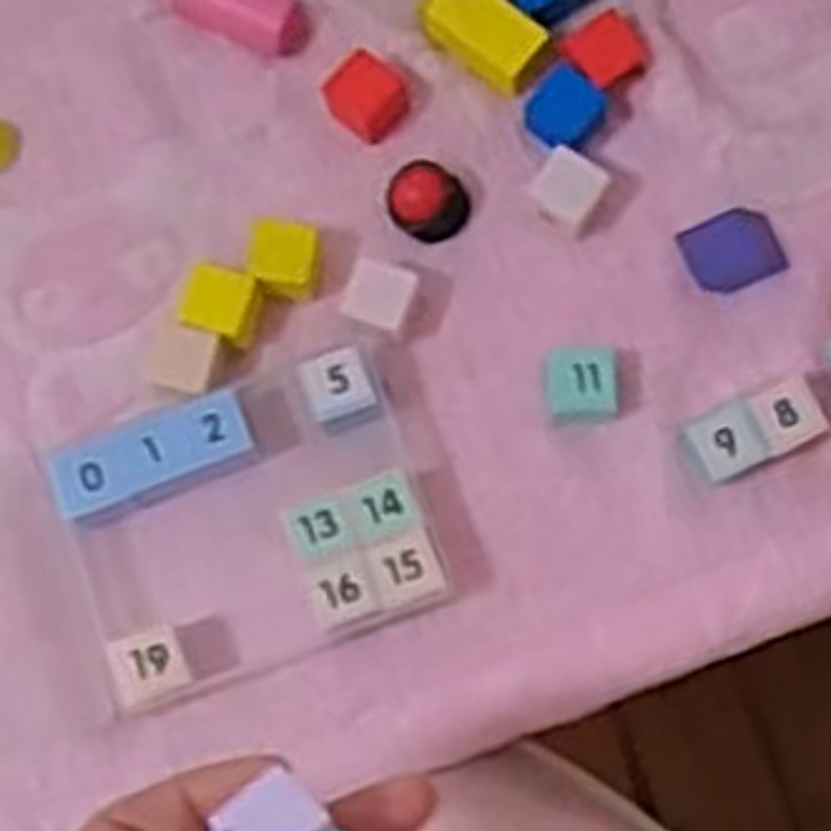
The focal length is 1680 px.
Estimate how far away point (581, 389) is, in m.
0.524
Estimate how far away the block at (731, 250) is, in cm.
54.9
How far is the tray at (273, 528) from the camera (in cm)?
52.4
